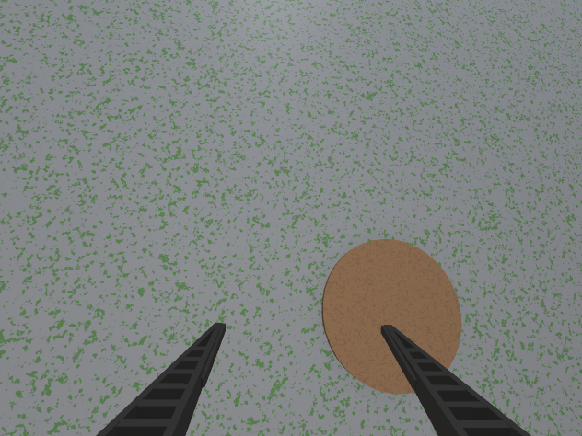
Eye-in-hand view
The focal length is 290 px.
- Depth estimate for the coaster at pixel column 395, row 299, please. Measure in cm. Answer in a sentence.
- The distance between the lens and the coaster at pixel column 395, row 299 is 20.4 cm.
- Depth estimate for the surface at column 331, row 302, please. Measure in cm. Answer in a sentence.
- The distance between the lens and the surface at column 331, row 302 is 19.7 cm.
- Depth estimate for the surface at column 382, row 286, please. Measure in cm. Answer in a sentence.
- The distance between the lens and the surface at column 382, row 286 is 20.5 cm.
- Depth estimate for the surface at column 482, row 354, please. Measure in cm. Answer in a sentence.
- The distance between the lens and the surface at column 482, row 354 is 20.7 cm.
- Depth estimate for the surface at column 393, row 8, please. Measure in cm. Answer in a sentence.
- The distance between the lens and the surface at column 393, row 8 is 29.0 cm.
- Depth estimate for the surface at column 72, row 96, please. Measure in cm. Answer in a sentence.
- The distance between the lens and the surface at column 72, row 96 is 21.2 cm.
